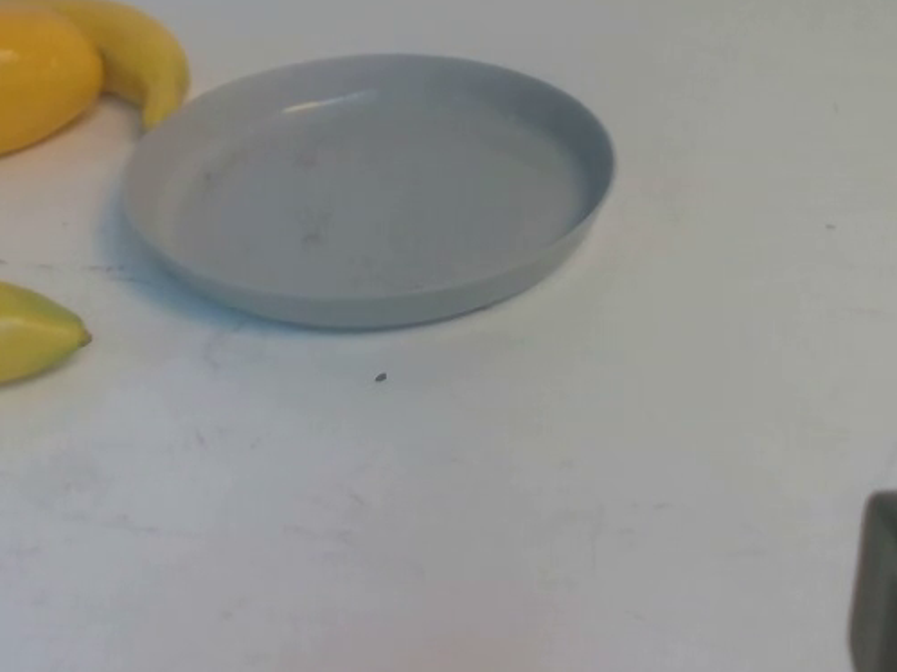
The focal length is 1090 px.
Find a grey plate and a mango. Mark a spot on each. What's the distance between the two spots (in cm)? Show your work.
Grey plate: pixel (365, 191), depth ≈ 46.1 cm
Mango: pixel (17, 79), depth ≈ 46.0 cm
Offset in the image plane ≈ 15.2 cm
Depth offset = 46.1 − 46.0 = 0.1 cm
Straight-line distance = √(offset in the image plane² + depth offset²) = √(15.2² + 0.1²) = 15.2 cm
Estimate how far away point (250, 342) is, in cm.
38.6
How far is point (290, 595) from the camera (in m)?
0.301
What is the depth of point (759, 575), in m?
0.309
